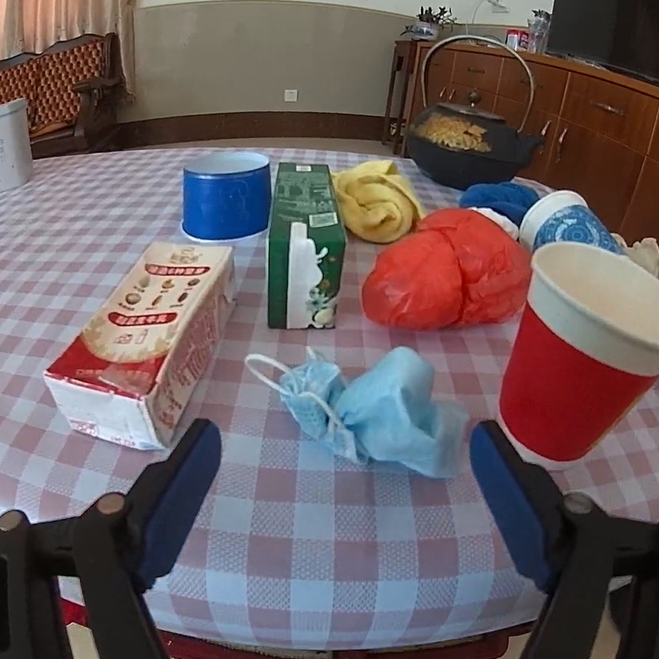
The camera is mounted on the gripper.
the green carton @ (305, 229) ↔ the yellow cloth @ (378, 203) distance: 117 mm
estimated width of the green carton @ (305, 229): 37 mm
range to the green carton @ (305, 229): 185 mm
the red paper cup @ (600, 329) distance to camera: 99 mm
